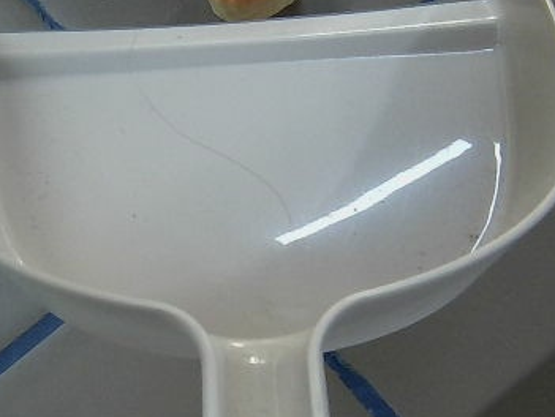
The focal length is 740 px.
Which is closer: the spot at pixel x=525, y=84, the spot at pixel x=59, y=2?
spot at pixel x=525, y=84
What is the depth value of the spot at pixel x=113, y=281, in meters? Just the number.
0.220
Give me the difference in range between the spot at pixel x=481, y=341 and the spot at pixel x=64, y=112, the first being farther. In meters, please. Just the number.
0.143
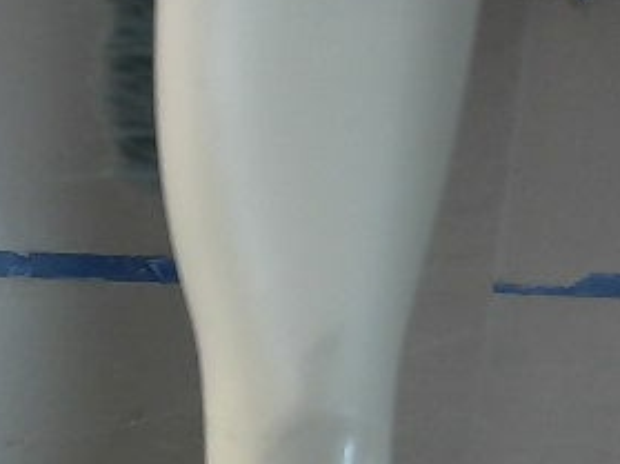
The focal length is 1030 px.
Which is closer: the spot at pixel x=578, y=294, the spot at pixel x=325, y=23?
spot at pixel x=325, y=23
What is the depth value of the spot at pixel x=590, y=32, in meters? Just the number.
0.403
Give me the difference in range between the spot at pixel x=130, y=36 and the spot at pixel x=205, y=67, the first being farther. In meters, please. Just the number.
0.252
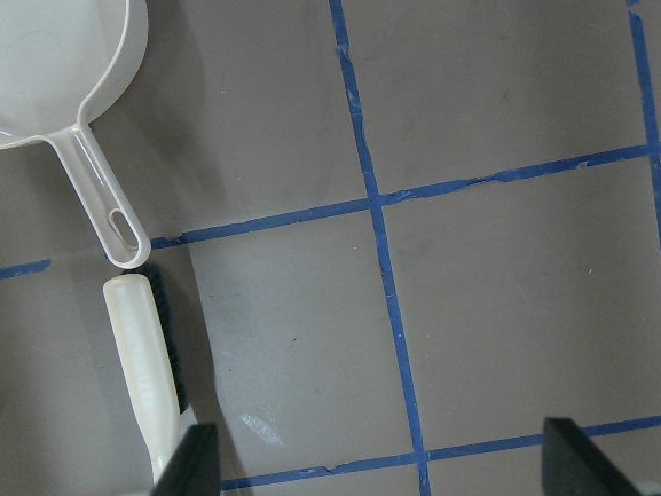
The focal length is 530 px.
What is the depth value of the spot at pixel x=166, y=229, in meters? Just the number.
0.482
